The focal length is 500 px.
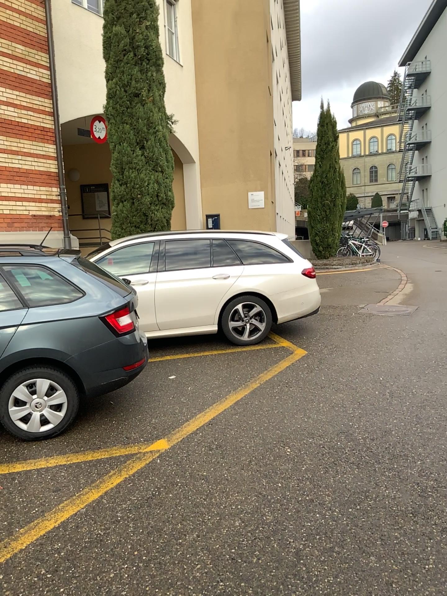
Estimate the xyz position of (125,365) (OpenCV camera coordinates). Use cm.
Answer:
(-80, 61, 411)

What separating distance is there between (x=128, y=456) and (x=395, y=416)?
210cm

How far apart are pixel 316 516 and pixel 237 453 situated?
2.82 ft

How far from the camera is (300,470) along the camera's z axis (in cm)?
319

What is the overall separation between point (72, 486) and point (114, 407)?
1.32 m

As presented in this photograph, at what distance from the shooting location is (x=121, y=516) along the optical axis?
9.11 feet

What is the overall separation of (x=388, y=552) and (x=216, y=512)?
0.92 m

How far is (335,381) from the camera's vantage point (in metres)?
4.73

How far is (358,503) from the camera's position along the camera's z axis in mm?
2811

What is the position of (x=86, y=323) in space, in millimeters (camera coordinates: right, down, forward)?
(-1056, 249, 3838)

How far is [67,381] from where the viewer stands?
12.5ft

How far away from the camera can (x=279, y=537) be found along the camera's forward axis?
254 centimetres

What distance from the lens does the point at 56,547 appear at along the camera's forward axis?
2.54m

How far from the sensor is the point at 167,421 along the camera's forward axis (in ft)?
13.3

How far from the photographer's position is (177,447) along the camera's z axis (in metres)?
3.59

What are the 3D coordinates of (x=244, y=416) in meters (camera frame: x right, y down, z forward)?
(0.18, 1.03, 4.07)

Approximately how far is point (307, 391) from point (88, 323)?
2064 mm
